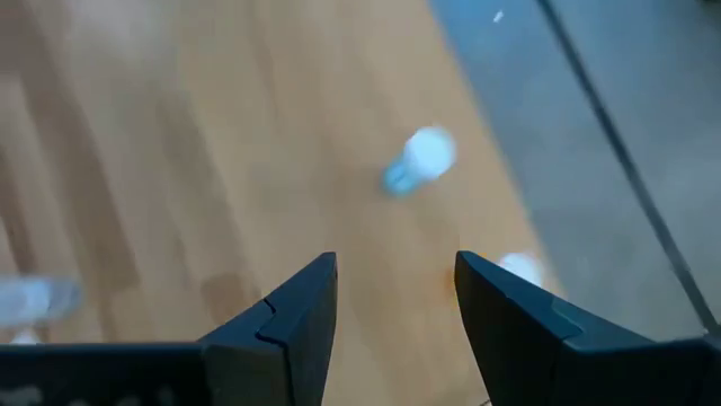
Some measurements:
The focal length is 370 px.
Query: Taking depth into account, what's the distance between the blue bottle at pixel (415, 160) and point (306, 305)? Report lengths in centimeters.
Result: 13.5 cm
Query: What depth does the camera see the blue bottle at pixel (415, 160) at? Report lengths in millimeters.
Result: 193 mm
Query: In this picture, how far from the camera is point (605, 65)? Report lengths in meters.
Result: 1.692 m
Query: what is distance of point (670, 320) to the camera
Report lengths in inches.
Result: 58.1 in
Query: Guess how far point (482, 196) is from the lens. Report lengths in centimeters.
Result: 26.8 cm
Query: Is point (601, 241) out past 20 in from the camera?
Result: yes
